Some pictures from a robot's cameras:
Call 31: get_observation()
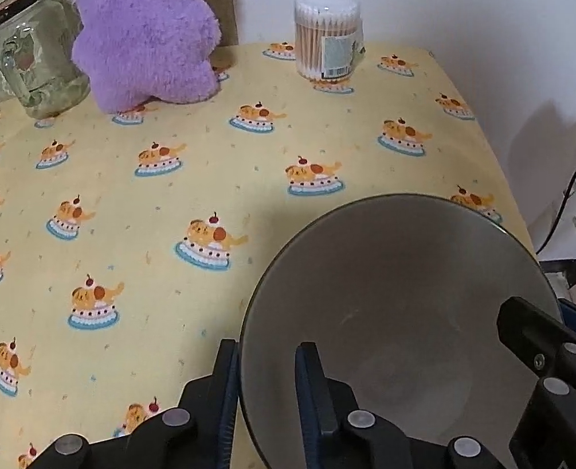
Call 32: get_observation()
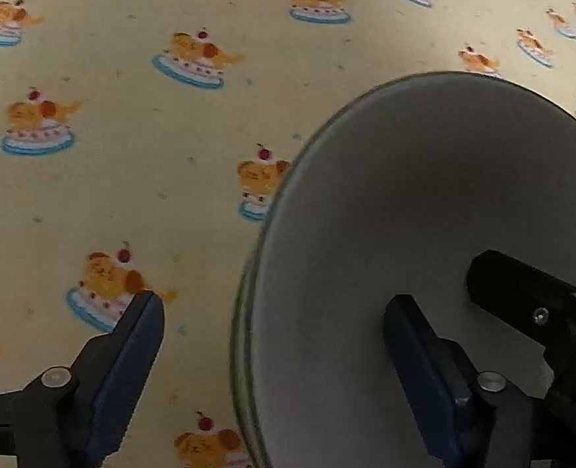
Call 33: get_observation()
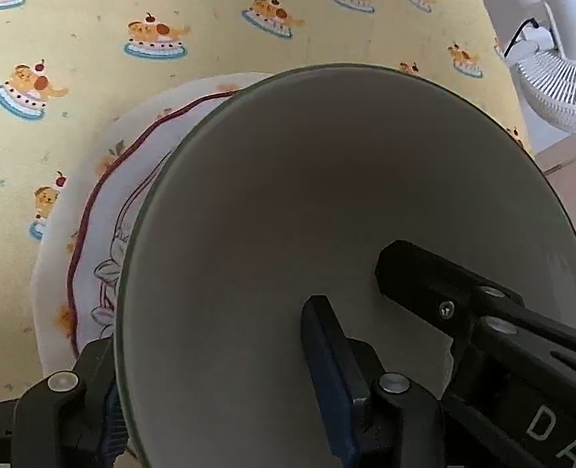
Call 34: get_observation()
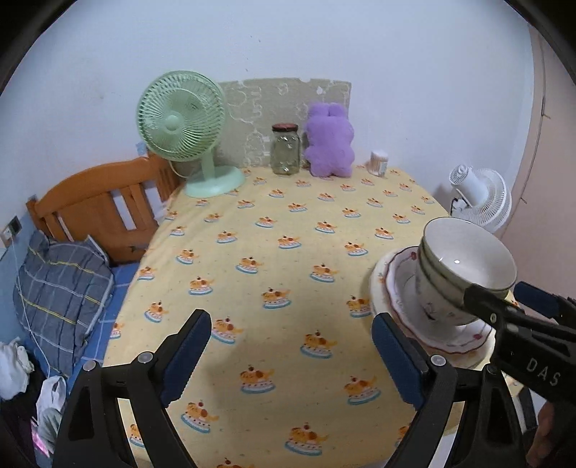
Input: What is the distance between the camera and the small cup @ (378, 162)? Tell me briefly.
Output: Approximately 58.9 centimetres.
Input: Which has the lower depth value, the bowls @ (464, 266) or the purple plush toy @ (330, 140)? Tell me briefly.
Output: That's the bowls.
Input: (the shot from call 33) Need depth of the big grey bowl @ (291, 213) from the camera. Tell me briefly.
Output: It's 11.8 centimetres away.
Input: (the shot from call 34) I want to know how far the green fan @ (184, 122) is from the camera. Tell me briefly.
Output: 34.7 centimetres or so.
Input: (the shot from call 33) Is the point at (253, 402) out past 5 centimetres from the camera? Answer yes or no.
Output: yes
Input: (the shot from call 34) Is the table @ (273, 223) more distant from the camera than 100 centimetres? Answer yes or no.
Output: no
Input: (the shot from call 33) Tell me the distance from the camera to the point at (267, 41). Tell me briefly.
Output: Looks like 24.0 centimetres.
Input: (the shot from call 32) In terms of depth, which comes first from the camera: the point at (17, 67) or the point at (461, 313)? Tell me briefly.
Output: The point at (461, 313) is closer to the camera.
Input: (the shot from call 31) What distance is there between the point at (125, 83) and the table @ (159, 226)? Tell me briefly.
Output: They're about 13.8 centimetres apart.
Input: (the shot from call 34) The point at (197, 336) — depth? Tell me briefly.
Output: 9.2 centimetres.
